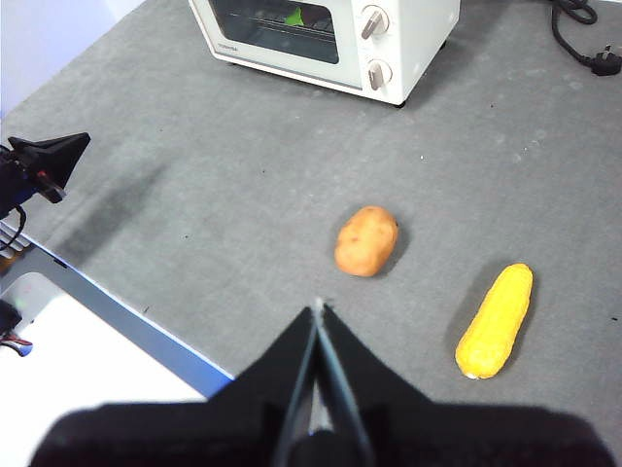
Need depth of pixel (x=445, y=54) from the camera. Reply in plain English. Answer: It's about 27.5 in away.
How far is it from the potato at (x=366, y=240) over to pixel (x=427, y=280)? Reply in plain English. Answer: Straight line: 3.4 in.
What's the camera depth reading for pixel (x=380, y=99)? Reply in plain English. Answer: Estimated at 24.8 in.
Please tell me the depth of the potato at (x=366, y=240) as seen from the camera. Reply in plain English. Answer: Close to 19.0 in.
